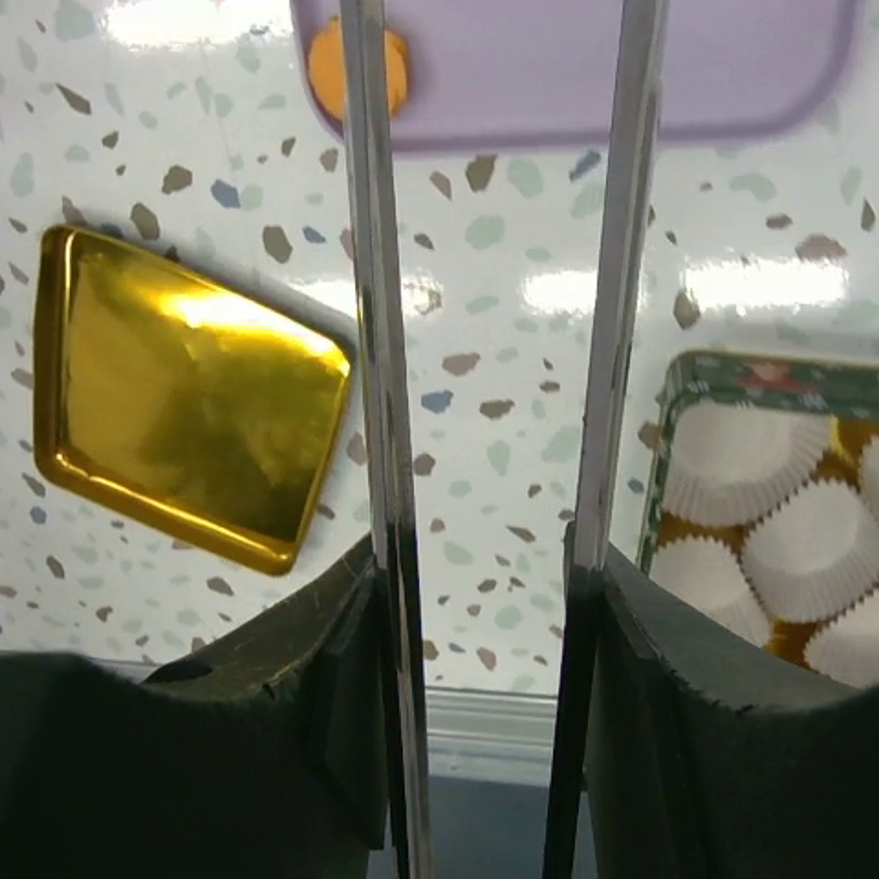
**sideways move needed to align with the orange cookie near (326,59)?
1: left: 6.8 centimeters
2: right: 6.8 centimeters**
1

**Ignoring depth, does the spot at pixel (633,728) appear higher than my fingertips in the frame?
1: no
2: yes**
1

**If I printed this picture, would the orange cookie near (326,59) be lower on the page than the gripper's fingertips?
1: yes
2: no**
2

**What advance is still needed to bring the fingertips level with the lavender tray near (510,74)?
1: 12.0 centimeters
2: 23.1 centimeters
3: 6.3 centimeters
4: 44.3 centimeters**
2

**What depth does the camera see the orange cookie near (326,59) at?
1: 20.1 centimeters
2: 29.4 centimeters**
2

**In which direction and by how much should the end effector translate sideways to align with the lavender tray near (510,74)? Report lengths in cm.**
Right: 0.8 centimeters.

